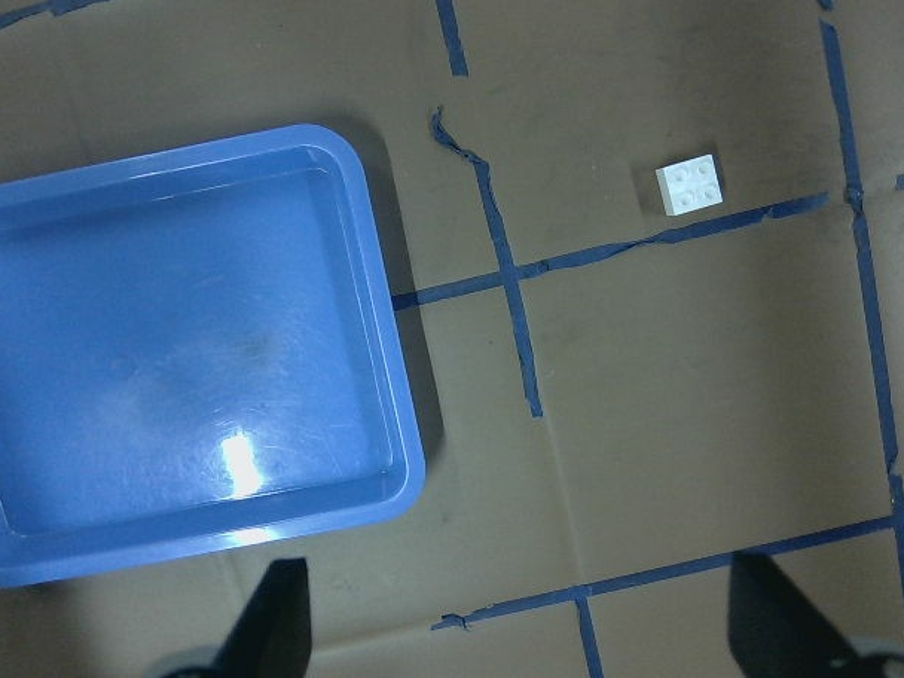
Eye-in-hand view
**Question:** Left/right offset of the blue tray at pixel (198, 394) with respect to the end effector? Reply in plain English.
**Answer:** About 20.0 centimetres left, I think.

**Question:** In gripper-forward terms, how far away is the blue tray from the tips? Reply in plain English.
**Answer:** 32.3 centimetres in the pointing direction.

